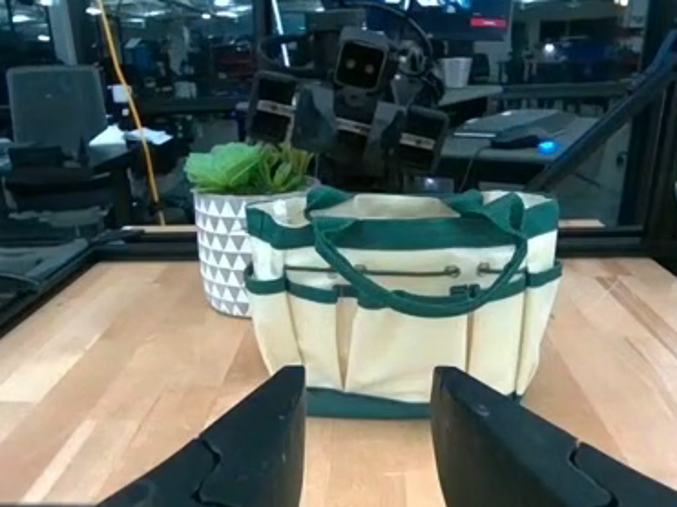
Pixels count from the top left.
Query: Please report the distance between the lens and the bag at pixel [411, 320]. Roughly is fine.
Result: Around 38 centimetres
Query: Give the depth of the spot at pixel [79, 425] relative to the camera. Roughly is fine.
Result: Around 42 centimetres
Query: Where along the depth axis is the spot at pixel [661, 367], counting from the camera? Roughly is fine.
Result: Around 49 centimetres
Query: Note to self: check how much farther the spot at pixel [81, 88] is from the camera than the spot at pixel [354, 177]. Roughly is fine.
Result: Around 232 centimetres
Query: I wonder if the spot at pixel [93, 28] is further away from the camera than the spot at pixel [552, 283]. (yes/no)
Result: Yes
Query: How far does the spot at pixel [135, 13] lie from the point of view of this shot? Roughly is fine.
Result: Around 331 centimetres
